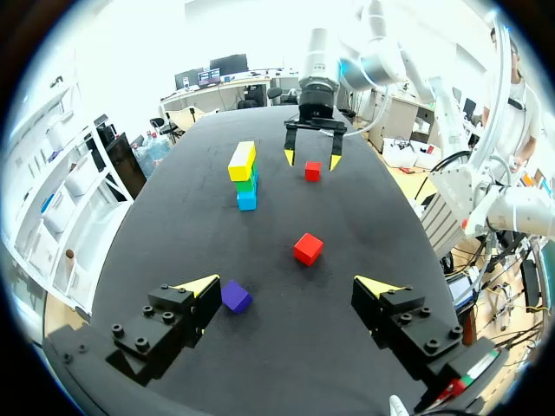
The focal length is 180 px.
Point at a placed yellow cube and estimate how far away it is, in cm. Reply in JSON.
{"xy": [239, 166], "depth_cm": 28.3}
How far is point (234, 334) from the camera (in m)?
0.193
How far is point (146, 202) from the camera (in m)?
0.365
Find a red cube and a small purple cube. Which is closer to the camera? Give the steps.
Red cube: at (309, 247), depth ~ 25.0 cm
Small purple cube: at (236, 298), depth ~ 20.2 cm
Compare the depths: 20.2 < 25.0
Closer to the camera: small purple cube
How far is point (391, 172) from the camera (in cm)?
171.3
